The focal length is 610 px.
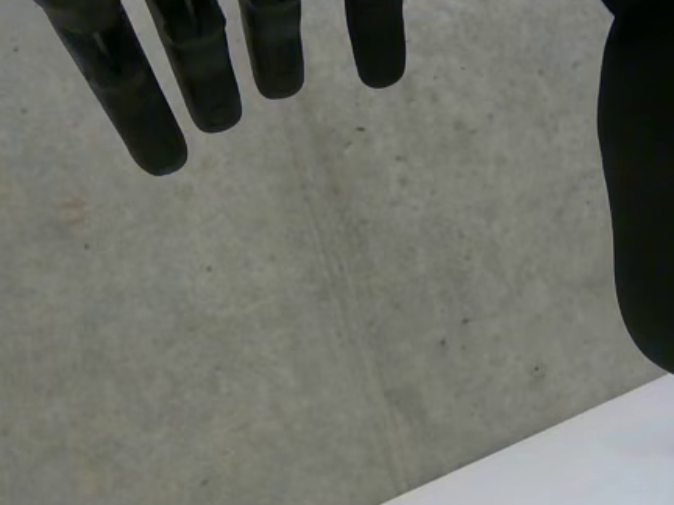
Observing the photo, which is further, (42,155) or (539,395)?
(539,395)

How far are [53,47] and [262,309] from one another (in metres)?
0.34

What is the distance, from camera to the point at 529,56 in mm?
794

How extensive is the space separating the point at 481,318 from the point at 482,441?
0.502 feet

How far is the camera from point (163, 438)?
2.128 ft

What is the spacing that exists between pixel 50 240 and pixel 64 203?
0.132 feet

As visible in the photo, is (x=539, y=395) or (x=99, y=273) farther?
(x=539, y=395)

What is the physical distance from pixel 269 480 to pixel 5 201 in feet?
1.30

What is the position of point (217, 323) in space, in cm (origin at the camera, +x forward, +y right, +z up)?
(67.2, -12.8, -7.7)

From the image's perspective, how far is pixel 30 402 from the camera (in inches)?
24.46

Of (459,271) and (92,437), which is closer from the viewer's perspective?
(92,437)

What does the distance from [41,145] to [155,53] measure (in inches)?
5.92

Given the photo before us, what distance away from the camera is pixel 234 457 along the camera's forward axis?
26.17 inches

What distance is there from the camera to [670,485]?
0.51 meters

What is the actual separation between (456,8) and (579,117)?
218 millimetres

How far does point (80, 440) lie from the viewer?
2.064ft

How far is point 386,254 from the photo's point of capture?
726 mm

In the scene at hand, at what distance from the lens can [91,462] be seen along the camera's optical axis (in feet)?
2.07

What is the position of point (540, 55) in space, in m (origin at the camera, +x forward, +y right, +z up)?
(0.798, 0.269, 0.260)

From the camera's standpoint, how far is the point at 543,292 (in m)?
0.77

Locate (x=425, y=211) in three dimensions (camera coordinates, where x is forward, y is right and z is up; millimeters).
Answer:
(742, 108, 50)
